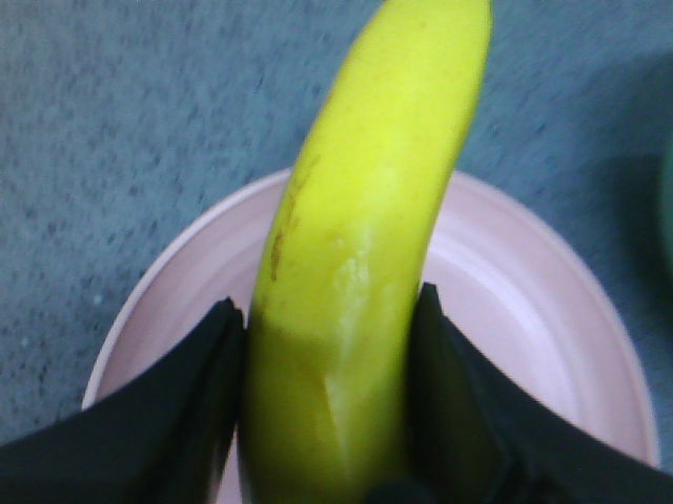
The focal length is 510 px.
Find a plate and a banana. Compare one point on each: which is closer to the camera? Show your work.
Plate: pixel (524, 298), depth ≈ 20.9 cm
Banana: pixel (323, 431), depth ≈ 10.1 cm
Comparison: 10.1 < 20.9
Answer: banana
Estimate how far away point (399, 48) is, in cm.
12.0
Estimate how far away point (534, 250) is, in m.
0.206
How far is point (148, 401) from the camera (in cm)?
7.8
